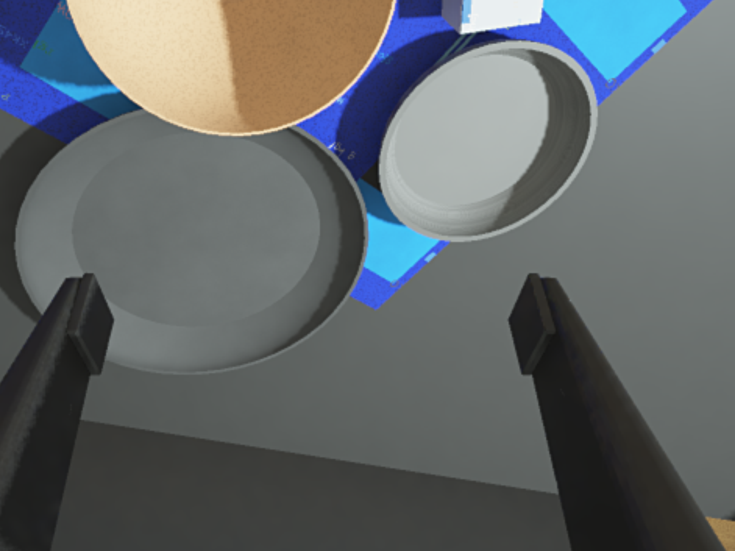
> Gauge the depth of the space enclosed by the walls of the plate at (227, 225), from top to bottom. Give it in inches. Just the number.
0.9
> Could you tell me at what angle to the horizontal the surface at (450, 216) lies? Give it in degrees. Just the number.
51
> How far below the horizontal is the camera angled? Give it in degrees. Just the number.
46
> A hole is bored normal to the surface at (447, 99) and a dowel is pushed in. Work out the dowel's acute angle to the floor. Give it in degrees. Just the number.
90
